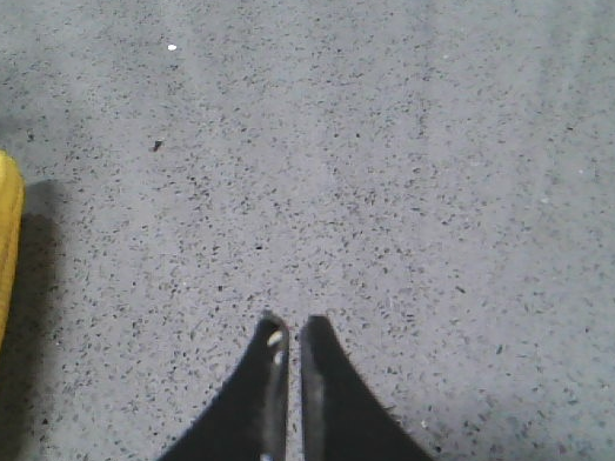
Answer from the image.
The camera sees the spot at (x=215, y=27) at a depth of 40.6 cm.
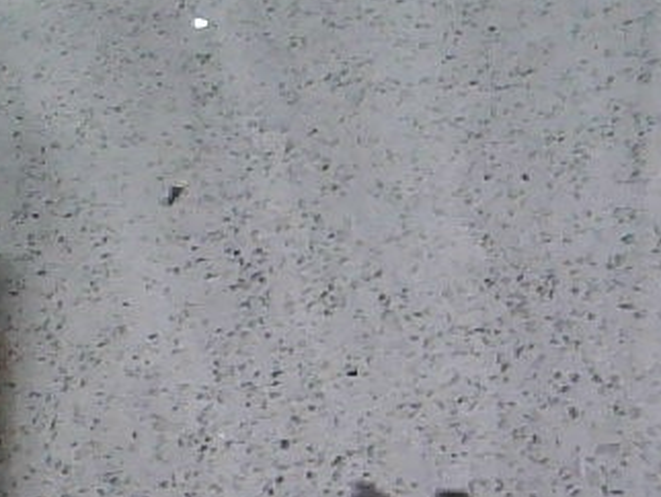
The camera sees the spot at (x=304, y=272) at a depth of 30.3 cm.
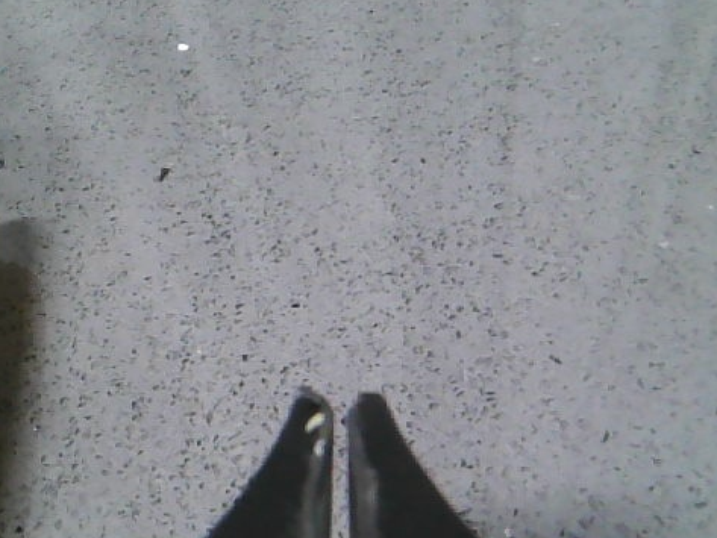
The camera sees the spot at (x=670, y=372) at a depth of 24.2 cm.
